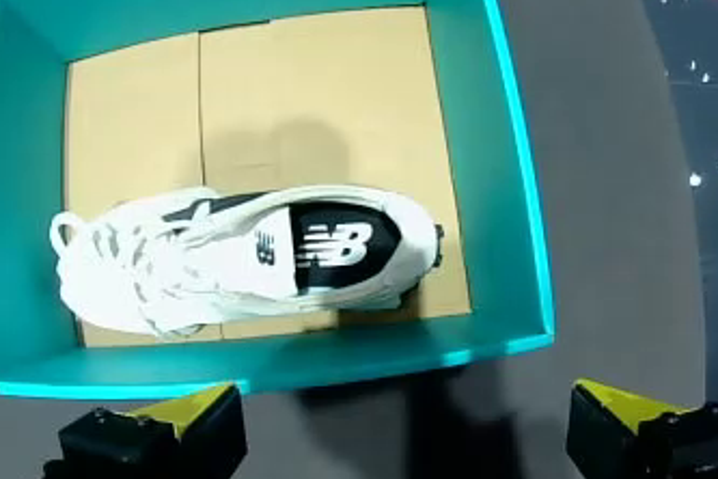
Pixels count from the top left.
In reality, the shoe at pixel (184, 259) is 7.2 cm wide.
The distance separating the shoe at pixel (184, 259) and the white tongue at pixel (255, 259) is roughly 5.1 cm.
